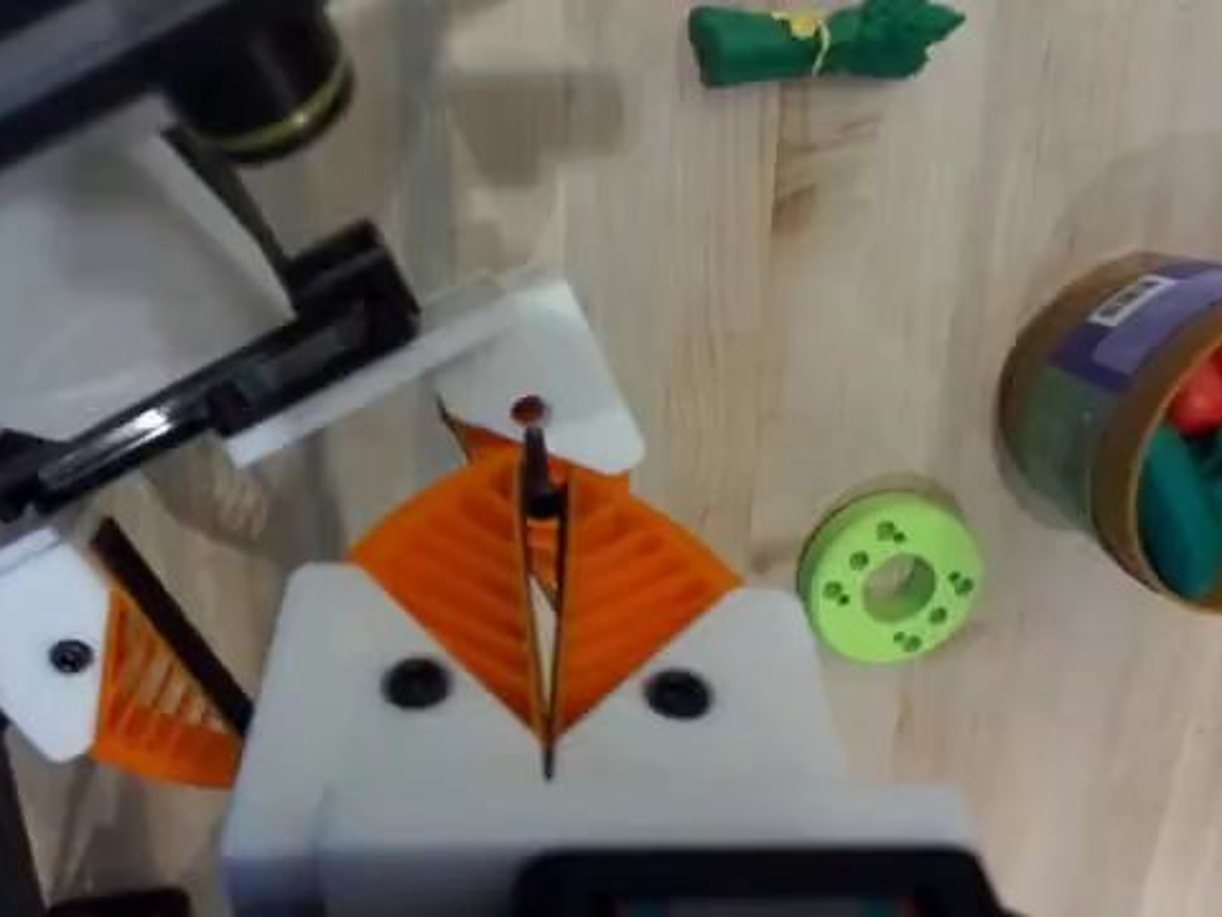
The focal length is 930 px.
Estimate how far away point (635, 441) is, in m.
0.236
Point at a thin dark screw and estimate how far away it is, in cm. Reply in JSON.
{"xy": [538, 472], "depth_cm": 18.6}
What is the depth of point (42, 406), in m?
0.169
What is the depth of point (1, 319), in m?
0.137
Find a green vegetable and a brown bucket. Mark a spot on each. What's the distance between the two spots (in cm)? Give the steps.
Green vegetable: pixel (810, 39), depth ≈ 36.0 cm
Brown bucket: pixel (1080, 406), depth ≈ 38.7 cm
Gap across the image ≈ 18.6 cm
Depth gap = 38.7 - 36.0 = 2.7 cm
Total distance = √(gap across the image² + depth gap²) = √(18.6² + 2.7²) = 18.8 cm
